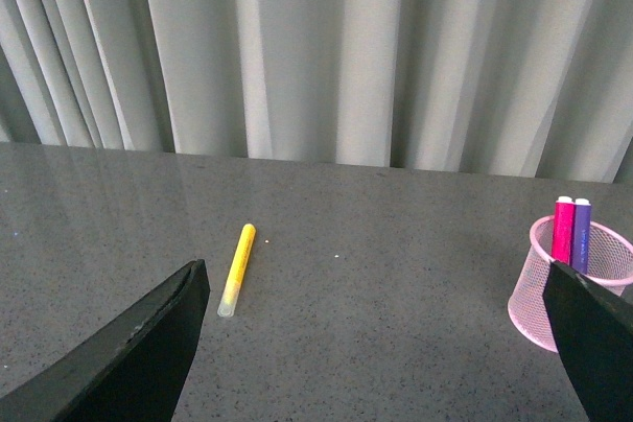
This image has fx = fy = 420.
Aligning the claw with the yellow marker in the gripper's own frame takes 0.112 m left and 0.230 m down.
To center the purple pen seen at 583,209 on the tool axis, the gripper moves 0.208 m right and 0.125 m down.
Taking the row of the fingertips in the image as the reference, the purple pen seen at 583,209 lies above it.
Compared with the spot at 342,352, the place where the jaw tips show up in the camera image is higher.
